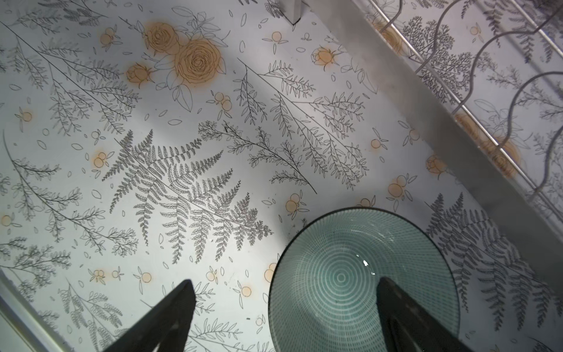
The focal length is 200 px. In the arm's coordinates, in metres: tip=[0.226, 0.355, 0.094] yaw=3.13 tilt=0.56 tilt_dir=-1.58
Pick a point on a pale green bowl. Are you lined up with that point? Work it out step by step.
Pale green bowl: at (358, 245)
Going straight down, the gripper lands at: (285, 271)
Offset right in the image ≈ 0.059 m
Offset up in the image ≈ 0.007 m
Image right, in the arm's axes = (cos(yaw), sin(yaw)) = (cos(3.13), sin(3.13)) = (-1.000, 0.012)
Image up, in the arm's axes = (-sin(yaw), cos(yaw)) = (-0.012, -1.000)
Move = offset right * image right + offset up * image up = 0.059 * (-1.000, 0.012) + 0.007 * (-0.012, -1.000) = (-0.059, -0.006) m
Target = tip + move = (0.226, 0.355) + (-0.059, -0.006) = (0.167, 0.349) m
Length of the move = sqrt((-0.059)^2 + (-0.006)^2) = 0.059 m
Lined up (within 0.02 m)? 0.059 >= 0.02, so no
